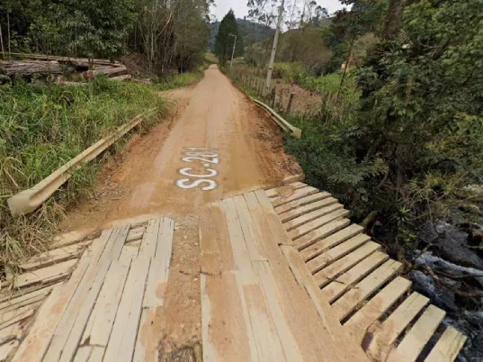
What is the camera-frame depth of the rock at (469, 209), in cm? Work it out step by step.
Opposite edges: (458, 206), (480, 210)
Actual span across the view ≈ 36.7 cm
Span in pixels = √((480 - 458)² + (210 - 206)²) = 22 px
Focal length ≈ 260 px
Distance = focal length · actual span / span in pixels = 260 · 36.7 / 22 = 433.7 cm
